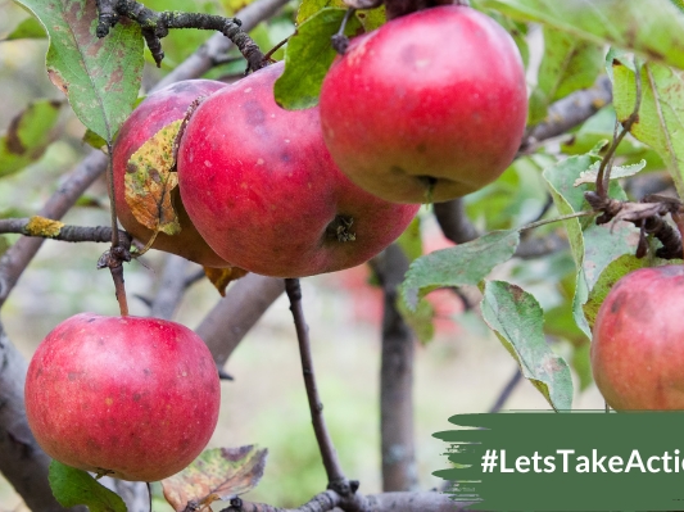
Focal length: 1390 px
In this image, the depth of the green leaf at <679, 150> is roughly 18.0 inches.
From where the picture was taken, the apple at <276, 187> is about 17.8 inches away.
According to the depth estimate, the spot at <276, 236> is 18.2 inches from the camera.
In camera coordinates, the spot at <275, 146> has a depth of 17.9 inches.
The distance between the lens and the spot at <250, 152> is 17.8 inches.
